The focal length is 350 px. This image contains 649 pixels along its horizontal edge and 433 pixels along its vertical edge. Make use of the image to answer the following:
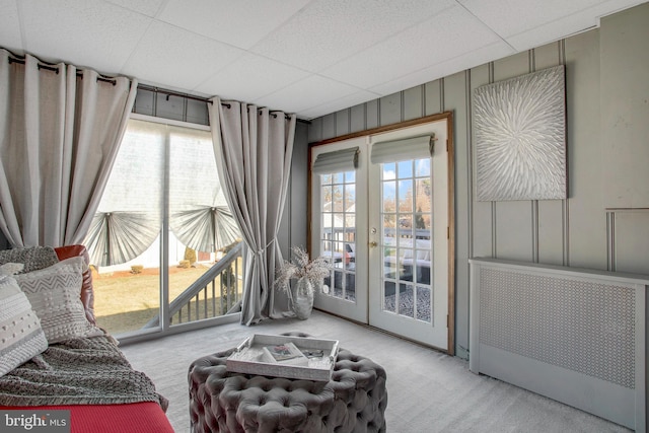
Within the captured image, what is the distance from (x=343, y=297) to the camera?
4.01 metres

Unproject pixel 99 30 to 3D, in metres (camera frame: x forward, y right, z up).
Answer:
(2.24, -1.45, 1.20)

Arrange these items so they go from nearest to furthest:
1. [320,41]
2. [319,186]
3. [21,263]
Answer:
[21,263] < [320,41] < [319,186]

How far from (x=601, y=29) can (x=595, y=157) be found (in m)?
0.77

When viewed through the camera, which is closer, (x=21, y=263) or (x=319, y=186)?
(x=21, y=263)

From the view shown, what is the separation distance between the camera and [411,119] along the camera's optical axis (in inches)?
129

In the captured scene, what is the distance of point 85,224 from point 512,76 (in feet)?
11.7

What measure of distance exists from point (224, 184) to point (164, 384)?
1.91 metres

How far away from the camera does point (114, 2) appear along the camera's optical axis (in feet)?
6.38

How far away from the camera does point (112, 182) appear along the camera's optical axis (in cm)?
310

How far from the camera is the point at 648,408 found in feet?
6.13

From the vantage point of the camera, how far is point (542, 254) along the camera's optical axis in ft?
8.13

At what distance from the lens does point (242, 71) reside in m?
2.88

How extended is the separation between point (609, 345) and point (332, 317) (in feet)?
8.51

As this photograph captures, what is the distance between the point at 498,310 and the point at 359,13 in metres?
2.21

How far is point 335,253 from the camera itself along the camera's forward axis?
13.5 feet

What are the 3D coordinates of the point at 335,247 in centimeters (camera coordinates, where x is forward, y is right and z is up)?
(411, 13, -37)

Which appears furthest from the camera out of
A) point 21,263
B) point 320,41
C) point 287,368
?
point 320,41

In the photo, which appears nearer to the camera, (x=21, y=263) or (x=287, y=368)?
(x=287, y=368)

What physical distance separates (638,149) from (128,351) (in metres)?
3.95

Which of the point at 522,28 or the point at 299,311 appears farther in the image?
the point at 299,311

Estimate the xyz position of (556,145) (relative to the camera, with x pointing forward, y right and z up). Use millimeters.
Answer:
(2373, 1592, 488)

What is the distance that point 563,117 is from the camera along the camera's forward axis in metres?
2.34
